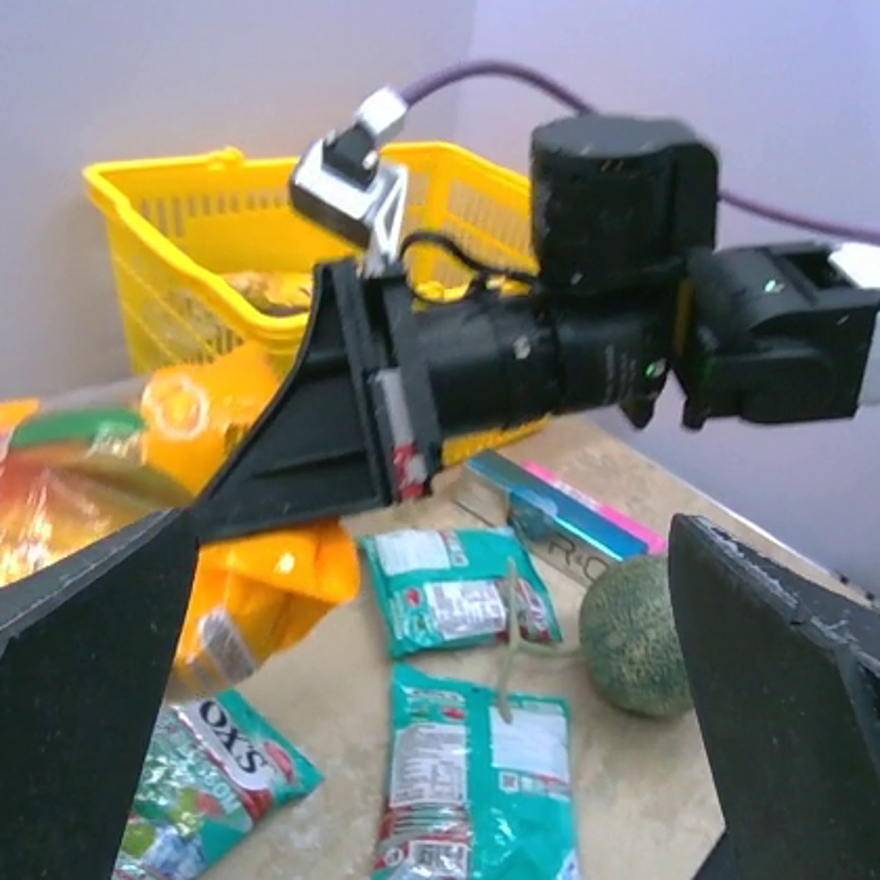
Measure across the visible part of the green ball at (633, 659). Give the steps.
Actual span ~ 11.0 cm
Edges: (615, 565), (644, 716)
Span in the image = sqrt((644 - 615)**2 + (716 - 565)**2) = 154 px
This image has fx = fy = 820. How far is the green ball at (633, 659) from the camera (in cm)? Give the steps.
Depth = focal length * actual span / span in the image = 820 * 11.0 / 154 = 58.6 cm
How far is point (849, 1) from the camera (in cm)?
71.3
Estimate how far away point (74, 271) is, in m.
0.765
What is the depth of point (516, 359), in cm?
32.5
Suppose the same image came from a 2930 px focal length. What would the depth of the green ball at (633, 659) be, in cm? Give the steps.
Depth = focal length * actual span / span in the image = 2930 * 11.0 / 154 = 209.3 cm
